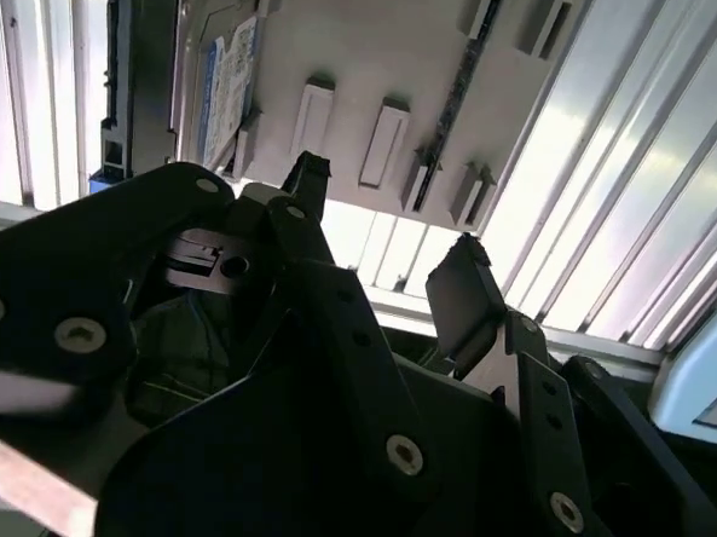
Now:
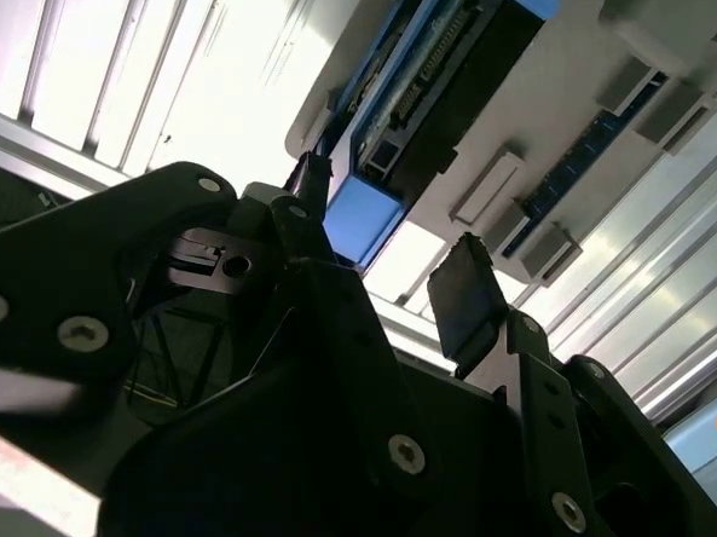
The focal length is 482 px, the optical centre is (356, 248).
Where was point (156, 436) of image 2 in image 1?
on the gripper
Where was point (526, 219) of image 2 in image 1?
[424, 168]
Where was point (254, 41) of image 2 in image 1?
hidden
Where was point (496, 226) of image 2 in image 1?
[406, 183]
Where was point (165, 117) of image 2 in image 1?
[78, 160]
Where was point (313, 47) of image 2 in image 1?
hidden
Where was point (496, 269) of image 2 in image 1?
[428, 224]
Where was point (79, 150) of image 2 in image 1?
[22, 207]
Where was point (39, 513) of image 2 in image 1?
on the gripper
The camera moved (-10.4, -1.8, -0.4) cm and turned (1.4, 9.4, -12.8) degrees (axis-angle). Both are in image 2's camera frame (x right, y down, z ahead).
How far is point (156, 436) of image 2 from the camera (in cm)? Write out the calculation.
In image 1: it moves with the camera, so can't triangulate
Depth by eye ≈ 6.0 cm
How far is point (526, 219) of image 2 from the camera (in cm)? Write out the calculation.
In image 1: (424, 168)
Lens distortion: small
Without the rotation = (424, 168) rotated by (-1.4, -9.4, 12.8) degrees = (359, 189)
Shift in x = 359 - 526 = -167 px
Pixels from centre = 359 - 356 = 3 px
Depth = (focal length × move right - pixels from centre × move ahead) / shift = (482 × (-10.4) - 3 × (-0.4)) / (-167) = (-5012.8 - (-1.2)) / (-167) = -5011.6 / (-167) = 30.0 cm
